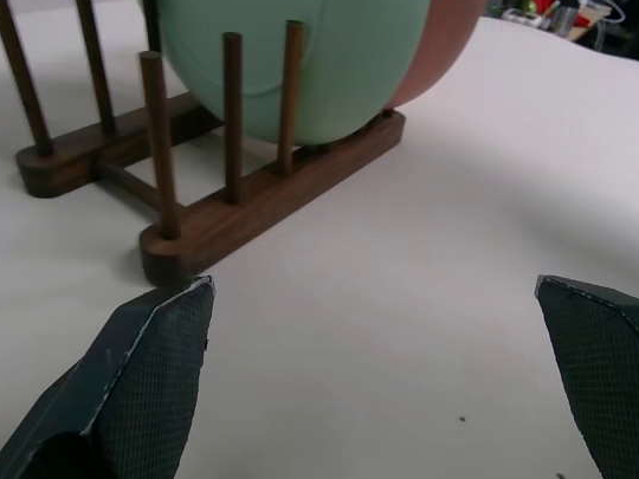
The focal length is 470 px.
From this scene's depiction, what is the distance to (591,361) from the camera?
81 mm

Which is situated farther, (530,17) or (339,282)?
(530,17)

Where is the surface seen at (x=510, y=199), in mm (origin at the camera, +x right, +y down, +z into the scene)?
(122, -26, 296)

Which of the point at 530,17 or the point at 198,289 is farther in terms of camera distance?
the point at 530,17

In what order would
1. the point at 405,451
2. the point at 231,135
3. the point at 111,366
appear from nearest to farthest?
the point at 111,366, the point at 405,451, the point at 231,135

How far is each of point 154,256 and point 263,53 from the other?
110mm

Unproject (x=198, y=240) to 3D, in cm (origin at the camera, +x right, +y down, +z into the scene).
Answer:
(-5.3, 0.1, 20.7)

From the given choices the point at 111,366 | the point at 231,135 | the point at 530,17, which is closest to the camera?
the point at 111,366

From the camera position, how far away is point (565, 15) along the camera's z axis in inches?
49.81

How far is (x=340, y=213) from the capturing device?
26.3 cm

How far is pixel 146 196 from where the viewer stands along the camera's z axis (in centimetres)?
23.4

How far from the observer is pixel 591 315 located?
8.1 centimetres

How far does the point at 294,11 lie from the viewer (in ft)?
0.68

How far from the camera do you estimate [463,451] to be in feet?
0.52

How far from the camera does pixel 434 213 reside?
0.898ft

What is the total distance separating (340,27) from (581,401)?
0.17 metres

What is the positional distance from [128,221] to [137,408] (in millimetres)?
189

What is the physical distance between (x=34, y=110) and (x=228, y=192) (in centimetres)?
10.2

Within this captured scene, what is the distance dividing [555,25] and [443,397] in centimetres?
142.6

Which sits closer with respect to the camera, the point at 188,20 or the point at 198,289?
the point at 198,289

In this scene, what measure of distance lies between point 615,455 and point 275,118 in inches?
8.26

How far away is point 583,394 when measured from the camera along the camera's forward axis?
83 mm

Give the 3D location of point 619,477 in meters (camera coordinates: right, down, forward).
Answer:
(0.048, 0.038, 0.072)
